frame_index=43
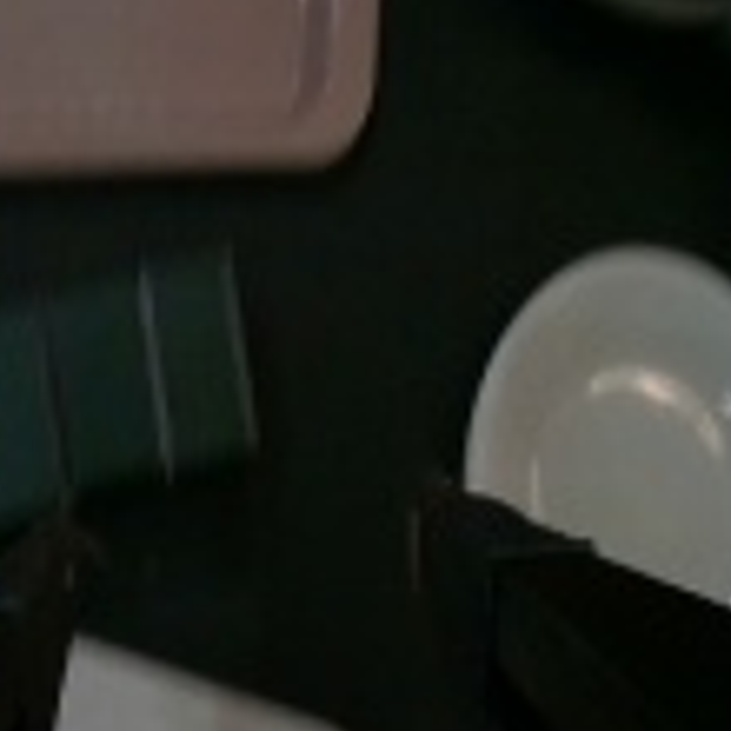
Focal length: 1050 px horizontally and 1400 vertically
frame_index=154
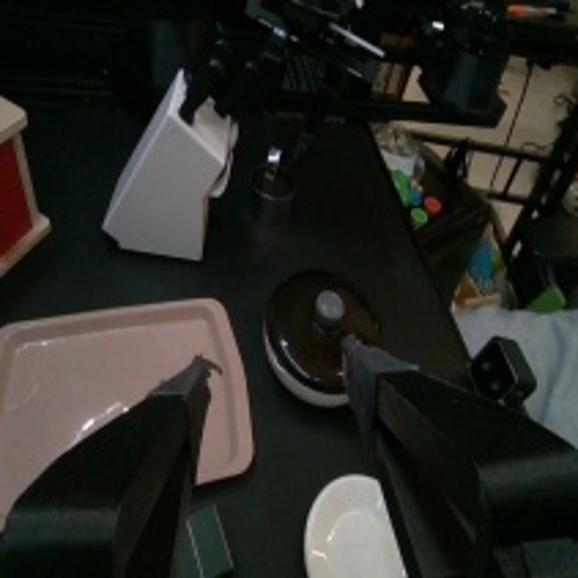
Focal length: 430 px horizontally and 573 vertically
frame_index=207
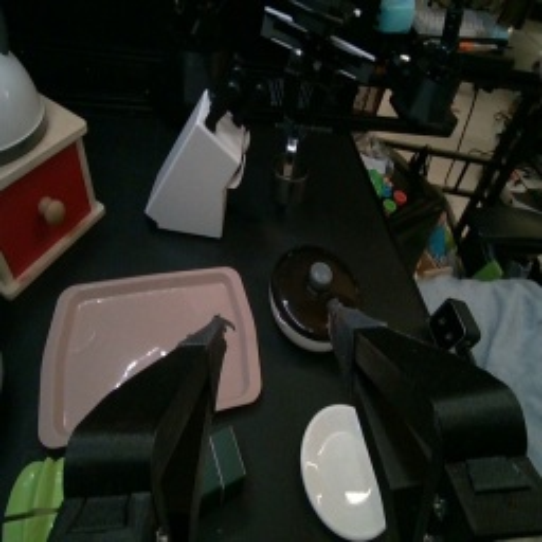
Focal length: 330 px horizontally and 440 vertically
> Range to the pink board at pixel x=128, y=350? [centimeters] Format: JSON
{"answer_cm": 37.8}
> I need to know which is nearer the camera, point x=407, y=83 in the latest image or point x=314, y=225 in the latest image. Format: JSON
{"answer": "point x=314, y=225 in the latest image"}
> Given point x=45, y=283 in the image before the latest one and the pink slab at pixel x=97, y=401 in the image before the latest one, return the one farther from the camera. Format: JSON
{"answer": "point x=45, y=283 in the image before the latest one"}
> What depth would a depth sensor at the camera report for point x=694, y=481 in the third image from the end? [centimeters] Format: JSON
{"answer_cm": 29.1}
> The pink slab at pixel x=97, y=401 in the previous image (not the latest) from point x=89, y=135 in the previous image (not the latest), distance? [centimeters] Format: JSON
{"answer_cm": 33.2}
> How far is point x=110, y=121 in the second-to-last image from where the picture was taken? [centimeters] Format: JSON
{"answer_cm": 60.8}
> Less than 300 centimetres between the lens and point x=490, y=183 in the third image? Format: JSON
{"answer": true}
